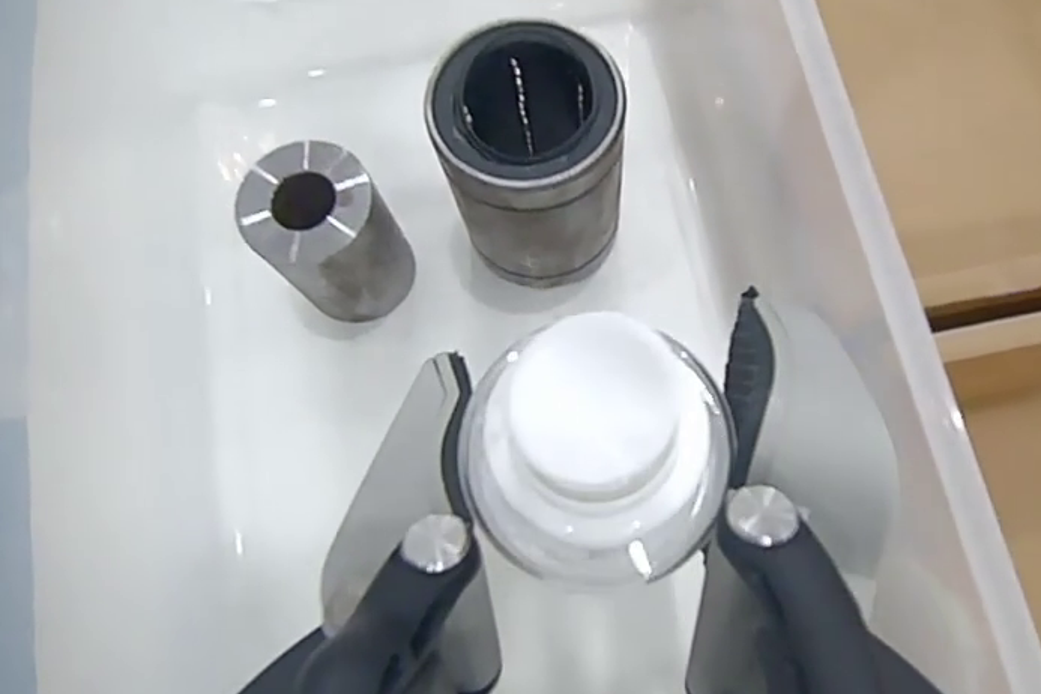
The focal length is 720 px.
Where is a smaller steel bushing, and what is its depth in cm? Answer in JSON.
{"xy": [323, 232], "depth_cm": 19.6}
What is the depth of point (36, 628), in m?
0.14
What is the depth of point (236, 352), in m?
0.24
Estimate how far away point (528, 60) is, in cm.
19.3
